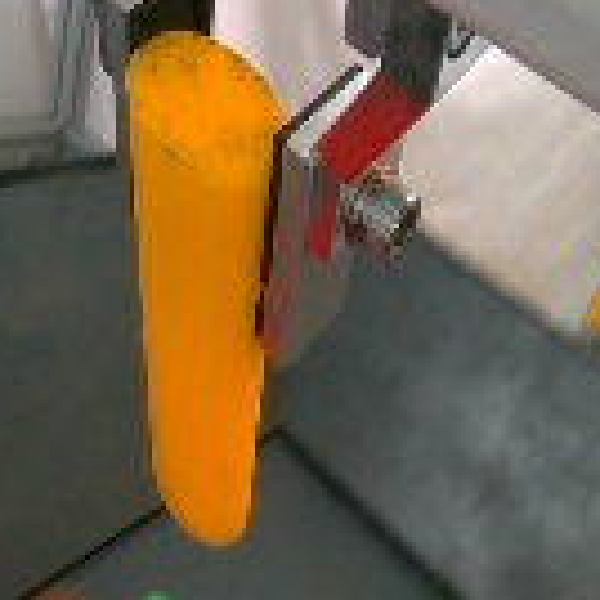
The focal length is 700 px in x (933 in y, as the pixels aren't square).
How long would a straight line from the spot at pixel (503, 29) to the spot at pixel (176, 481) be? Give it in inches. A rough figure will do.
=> 5 inches
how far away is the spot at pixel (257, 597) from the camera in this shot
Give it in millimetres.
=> 529 millimetres
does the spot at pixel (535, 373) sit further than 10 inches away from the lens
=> yes
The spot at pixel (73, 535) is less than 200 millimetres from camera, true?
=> no
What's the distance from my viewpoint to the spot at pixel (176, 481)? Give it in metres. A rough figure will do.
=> 0.17 metres
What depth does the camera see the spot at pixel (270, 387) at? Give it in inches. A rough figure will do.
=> 27 inches
